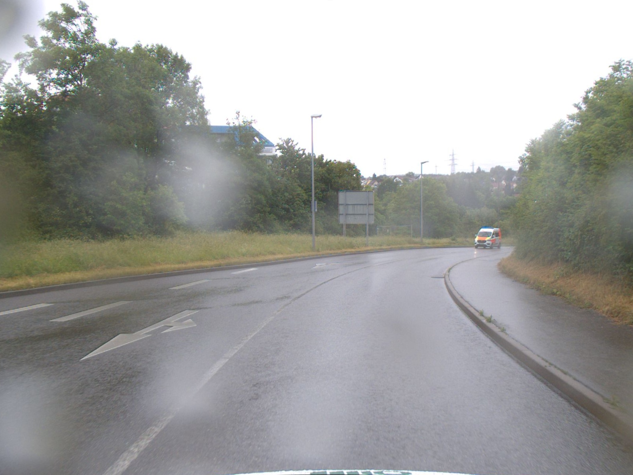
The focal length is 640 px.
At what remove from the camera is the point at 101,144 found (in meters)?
30.7

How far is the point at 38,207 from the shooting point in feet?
92.9

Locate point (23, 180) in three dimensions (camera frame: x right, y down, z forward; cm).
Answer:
(-1300, -240, 2856)

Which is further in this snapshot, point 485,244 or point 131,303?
point 485,244

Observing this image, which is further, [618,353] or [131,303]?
[131,303]

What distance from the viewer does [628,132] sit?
1462 centimetres

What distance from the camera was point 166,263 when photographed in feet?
72.8

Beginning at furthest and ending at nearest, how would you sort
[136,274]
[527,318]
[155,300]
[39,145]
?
[39,145], [136,274], [155,300], [527,318]

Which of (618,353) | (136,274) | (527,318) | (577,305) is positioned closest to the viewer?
(618,353)

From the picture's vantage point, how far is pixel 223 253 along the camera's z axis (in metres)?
26.7

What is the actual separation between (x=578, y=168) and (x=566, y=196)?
133 inches

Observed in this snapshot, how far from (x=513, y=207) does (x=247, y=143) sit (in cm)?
3911

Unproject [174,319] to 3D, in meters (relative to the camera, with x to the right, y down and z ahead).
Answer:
(-2.46, 1.35, 11.09)

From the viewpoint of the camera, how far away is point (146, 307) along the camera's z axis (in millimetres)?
12516

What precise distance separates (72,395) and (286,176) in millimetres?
66004

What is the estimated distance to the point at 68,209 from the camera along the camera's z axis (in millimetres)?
29053

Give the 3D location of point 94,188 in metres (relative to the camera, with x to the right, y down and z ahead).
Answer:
(-10.23, -2.15, 29.64)

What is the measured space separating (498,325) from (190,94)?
43117 mm

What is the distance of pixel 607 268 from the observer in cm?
1356

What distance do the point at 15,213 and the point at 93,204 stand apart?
334 centimetres

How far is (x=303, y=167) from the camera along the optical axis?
7194 centimetres

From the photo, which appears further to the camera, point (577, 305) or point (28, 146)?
point (28, 146)

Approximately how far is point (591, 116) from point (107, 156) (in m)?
22.4
